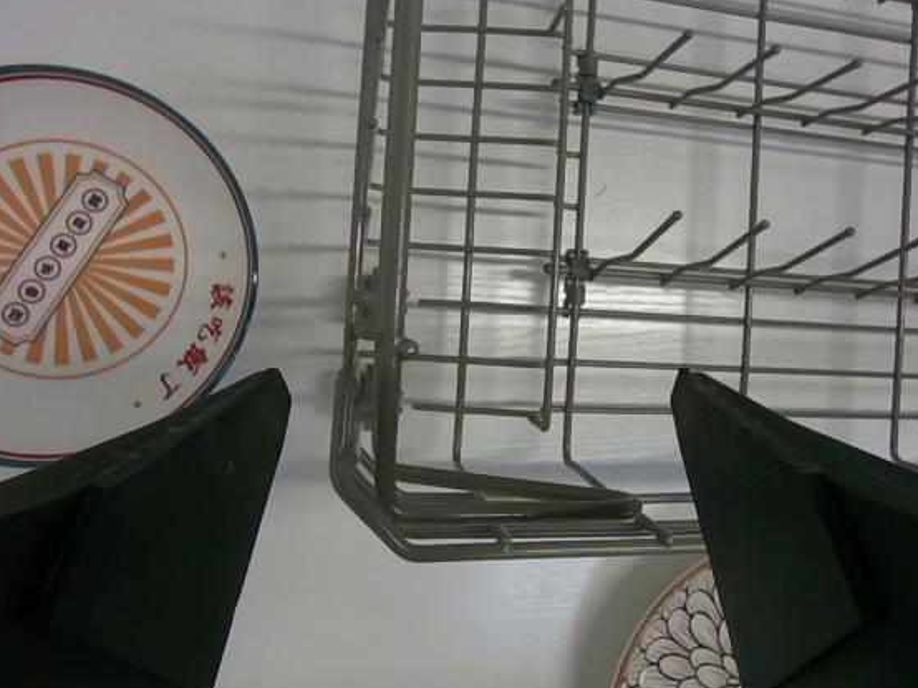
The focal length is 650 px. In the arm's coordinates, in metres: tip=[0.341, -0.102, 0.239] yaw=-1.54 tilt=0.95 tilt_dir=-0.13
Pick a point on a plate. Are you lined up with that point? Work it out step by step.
Plate: at (115, 251)
Going straight down, the gripper lands at: (406, 360)
Gap right in the picture ≈ -0.151 m
Gap up in the picture ≈ 0.059 m
Picture right, in the arm's axes = (cos(yaw), sin(yaw)) = (cos(-1.54), sin(-1.54)) = (0.031, -1.000)
Picture up, in the arm's axes = (-sin(yaw), cos(yaw)) = (1.000, 0.031)
Move = gap right * picture right + gap up * picture up = -0.151 * (0.031, -1.000) + 0.059 * (1.000, 0.031) = (0.054, 0.153) m
Target = tip + move = (0.341, -0.102) + (0.054, 0.153) = (0.395, 0.051) m
Length of the move = sqrt(0.054^2 + 0.153^2) = 0.162 m
Lined up (within 0.02 m)? 0.162 >= 0.02, so no
